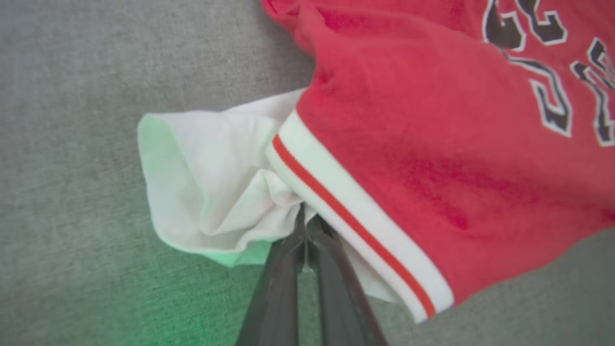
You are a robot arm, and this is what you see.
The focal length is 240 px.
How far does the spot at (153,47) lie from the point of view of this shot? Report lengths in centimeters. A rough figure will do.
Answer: 10
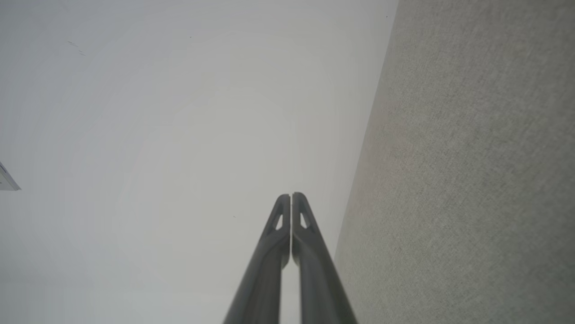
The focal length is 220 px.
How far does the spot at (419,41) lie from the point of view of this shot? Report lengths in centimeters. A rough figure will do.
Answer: 23
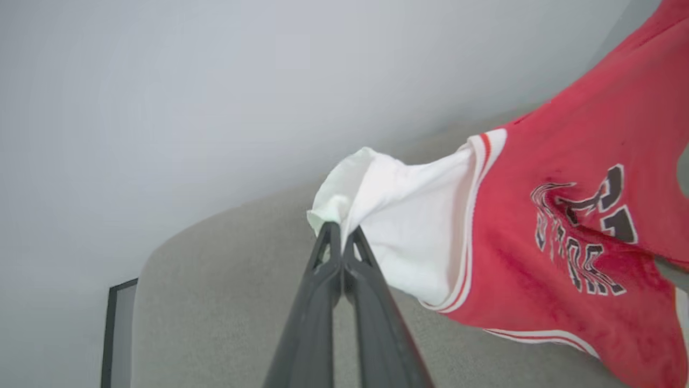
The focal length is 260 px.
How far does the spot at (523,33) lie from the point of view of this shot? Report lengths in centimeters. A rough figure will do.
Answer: 41
